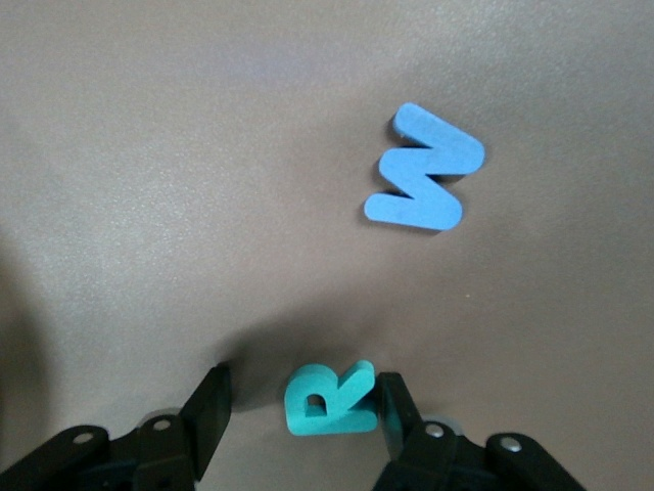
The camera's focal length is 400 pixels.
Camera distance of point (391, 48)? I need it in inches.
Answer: 5 in.
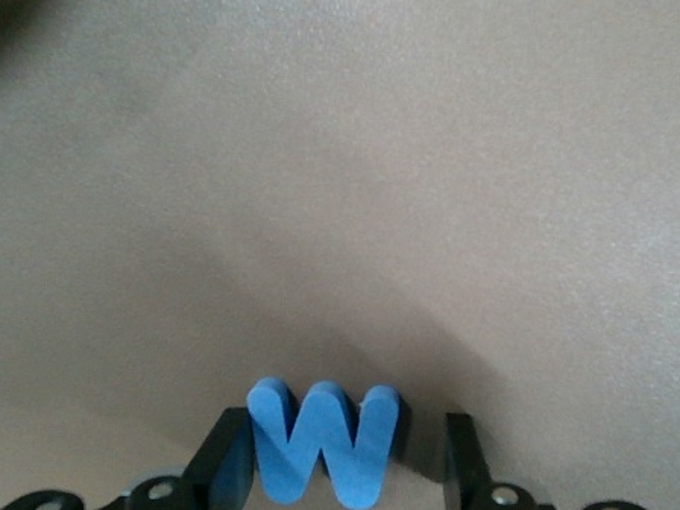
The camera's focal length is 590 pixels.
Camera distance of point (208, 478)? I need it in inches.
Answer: 5 in.
